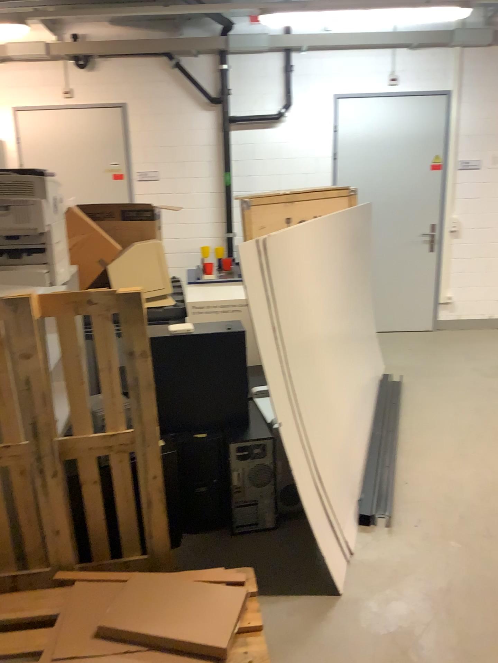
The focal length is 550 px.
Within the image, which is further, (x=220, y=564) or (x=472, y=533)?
(x=472, y=533)

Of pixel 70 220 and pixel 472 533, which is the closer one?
pixel 472 533

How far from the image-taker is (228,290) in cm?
363

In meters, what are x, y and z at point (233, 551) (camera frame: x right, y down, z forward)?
(-0.06, 0.98, 2.37)

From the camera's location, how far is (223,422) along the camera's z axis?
2512 millimetres

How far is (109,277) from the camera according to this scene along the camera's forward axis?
3.41 m

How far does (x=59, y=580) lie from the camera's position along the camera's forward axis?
2031 mm

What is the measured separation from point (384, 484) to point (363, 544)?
0.50 m

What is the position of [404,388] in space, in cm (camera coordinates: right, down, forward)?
(118, 49, 415)

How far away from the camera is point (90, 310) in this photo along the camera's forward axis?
196cm

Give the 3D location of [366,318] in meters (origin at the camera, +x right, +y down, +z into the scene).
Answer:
(0.92, -0.04, 4.30)

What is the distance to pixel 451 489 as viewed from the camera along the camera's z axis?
280 cm

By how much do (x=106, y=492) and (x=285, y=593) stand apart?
31.5 inches

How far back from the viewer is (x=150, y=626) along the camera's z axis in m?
1.74

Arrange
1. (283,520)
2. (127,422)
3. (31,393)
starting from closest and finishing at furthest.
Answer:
(31,393)
(127,422)
(283,520)

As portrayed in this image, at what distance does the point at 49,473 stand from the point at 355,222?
2816 millimetres

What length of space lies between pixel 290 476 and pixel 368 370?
1748 millimetres

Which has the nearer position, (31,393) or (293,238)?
(31,393)

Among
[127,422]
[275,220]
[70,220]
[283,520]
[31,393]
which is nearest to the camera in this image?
[31,393]

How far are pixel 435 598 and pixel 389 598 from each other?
17 centimetres

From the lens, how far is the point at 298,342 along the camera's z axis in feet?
7.97

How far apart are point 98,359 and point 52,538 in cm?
71

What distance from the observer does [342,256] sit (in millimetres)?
3562
